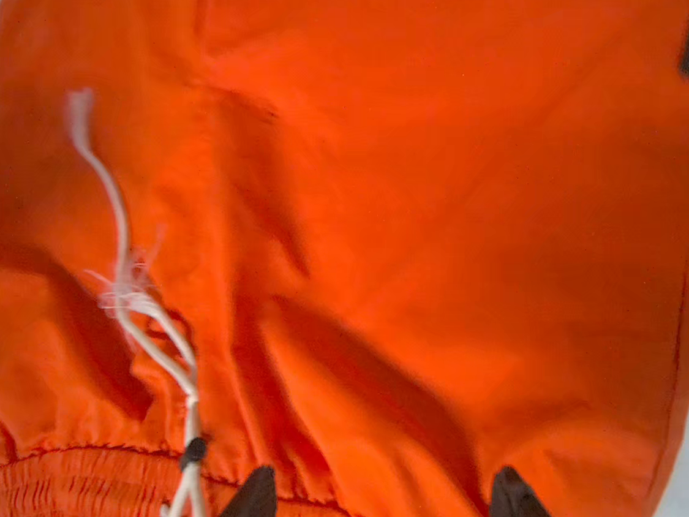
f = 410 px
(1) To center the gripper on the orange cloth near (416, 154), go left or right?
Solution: For the orange cloth near (416, 154), it's right.
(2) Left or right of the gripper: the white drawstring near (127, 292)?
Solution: Confirmed: left.
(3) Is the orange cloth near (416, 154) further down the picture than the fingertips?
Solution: No.
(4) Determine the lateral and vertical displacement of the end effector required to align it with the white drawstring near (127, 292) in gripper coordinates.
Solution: It's 0.159 m left and 0.051 m down.
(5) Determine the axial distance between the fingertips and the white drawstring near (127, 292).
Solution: About 0.162 m, forward only.
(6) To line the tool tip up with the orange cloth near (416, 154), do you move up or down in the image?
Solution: Move the hand up.
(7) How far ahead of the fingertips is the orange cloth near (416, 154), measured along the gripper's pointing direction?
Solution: 0.152 m ahead.
